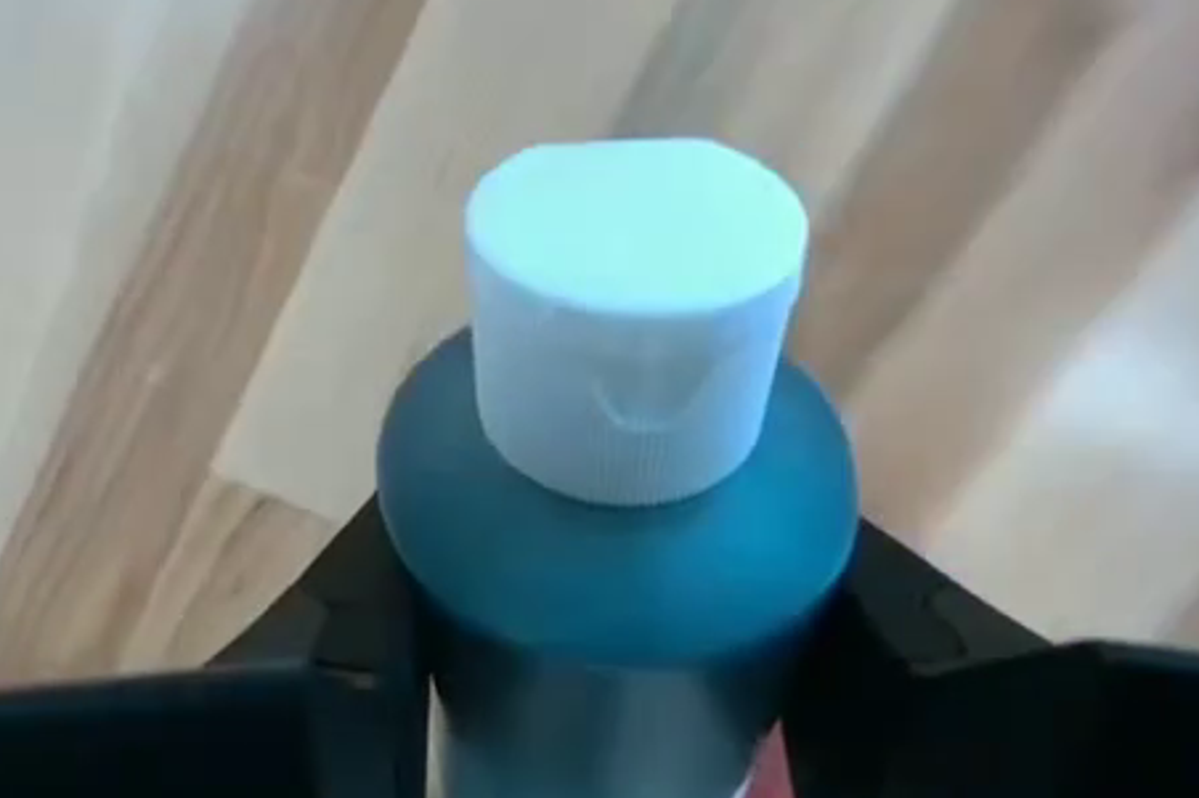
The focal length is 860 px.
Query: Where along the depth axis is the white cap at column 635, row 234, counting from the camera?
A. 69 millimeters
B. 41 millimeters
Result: A.
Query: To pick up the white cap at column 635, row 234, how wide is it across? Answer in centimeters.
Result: 2.5 centimeters
